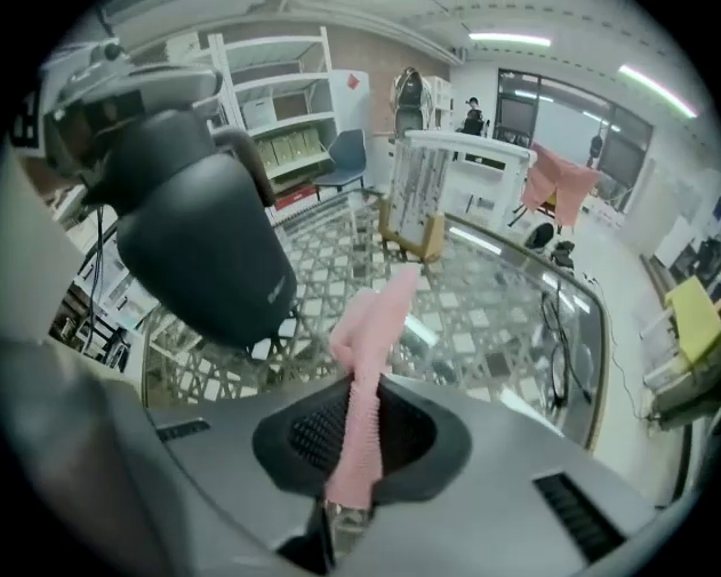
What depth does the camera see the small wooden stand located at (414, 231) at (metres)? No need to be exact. 0.24
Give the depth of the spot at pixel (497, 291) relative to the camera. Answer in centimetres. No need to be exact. 20
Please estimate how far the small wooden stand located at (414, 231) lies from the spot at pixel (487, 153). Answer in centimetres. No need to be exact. 71
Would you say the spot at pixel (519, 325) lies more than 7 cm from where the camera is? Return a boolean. True
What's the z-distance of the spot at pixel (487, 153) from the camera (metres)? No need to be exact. 0.50
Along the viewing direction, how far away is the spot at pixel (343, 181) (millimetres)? 1353
